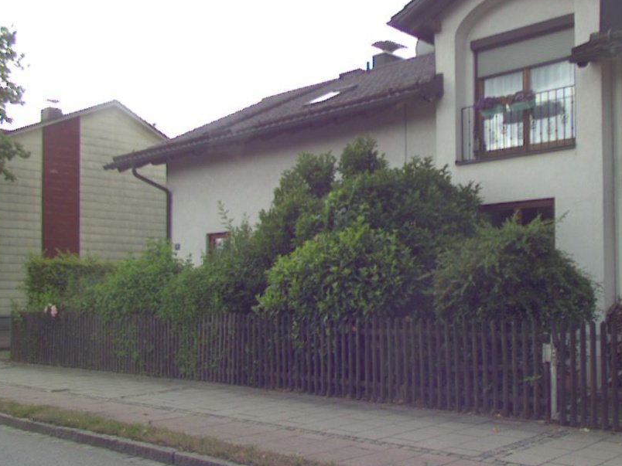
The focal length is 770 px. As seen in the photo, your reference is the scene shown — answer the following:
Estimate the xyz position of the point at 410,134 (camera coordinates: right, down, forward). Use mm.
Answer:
(1870, -1802, 14575)

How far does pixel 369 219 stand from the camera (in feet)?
35.6

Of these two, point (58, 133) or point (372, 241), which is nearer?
point (372, 241)

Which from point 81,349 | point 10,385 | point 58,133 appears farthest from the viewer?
point 58,133

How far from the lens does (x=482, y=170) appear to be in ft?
42.7

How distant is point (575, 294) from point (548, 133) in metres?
5.06

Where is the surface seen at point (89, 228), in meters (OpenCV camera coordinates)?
(-8.46, -0.15, 29.75)

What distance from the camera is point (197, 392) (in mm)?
10515

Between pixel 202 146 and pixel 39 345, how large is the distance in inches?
213

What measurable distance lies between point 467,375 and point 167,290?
219 inches

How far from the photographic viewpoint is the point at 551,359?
764cm

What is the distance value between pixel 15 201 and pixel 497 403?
23363mm

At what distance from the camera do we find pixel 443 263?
9080 mm

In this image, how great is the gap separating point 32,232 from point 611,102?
2203cm

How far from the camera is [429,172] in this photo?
1187cm

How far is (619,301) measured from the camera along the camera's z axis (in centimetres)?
1162

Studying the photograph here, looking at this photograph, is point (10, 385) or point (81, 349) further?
point (81, 349)

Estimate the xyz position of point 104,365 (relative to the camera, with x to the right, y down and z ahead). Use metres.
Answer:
(-3.56, 2.23, 13.28)

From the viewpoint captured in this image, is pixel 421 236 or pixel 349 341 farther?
pixel 421 236

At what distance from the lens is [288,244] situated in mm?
11528

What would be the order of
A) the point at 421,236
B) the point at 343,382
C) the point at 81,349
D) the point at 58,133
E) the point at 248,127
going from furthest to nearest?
the point at 58,133, the point at 248,127, the point at 81,349, the point at 421,236, the point at 343,382

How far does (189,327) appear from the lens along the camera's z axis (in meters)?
11.7

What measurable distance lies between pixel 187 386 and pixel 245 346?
1.20m
